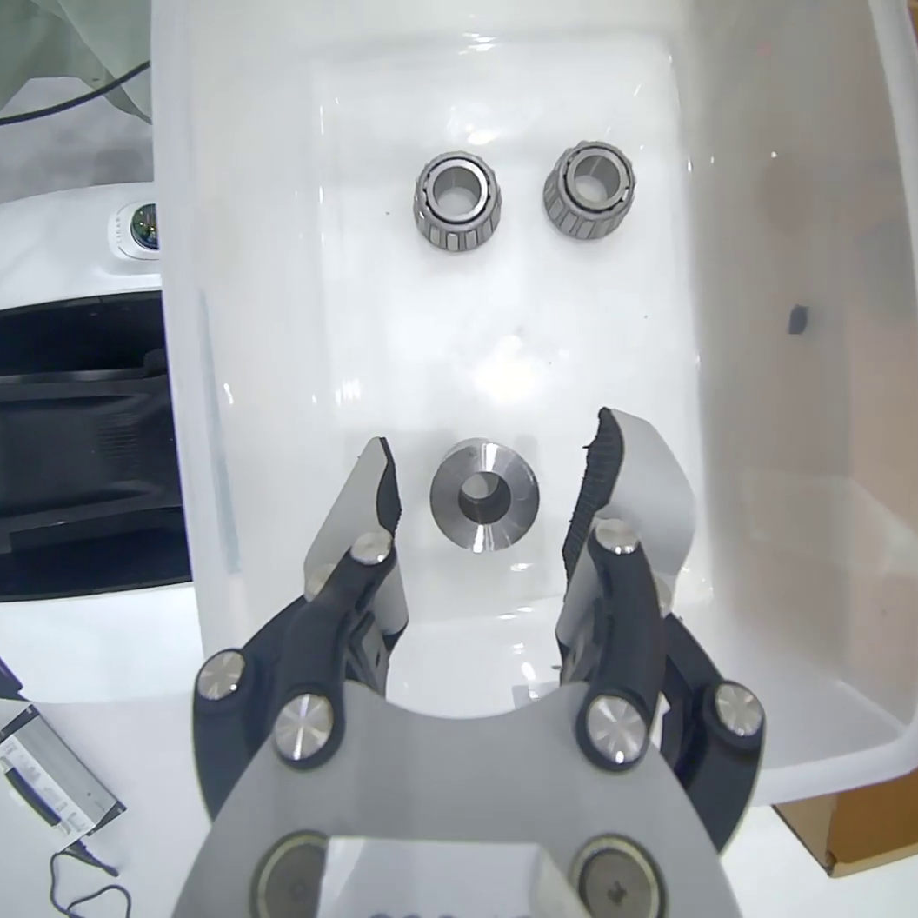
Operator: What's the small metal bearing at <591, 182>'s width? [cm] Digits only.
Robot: 4
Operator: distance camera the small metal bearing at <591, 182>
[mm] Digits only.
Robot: 181
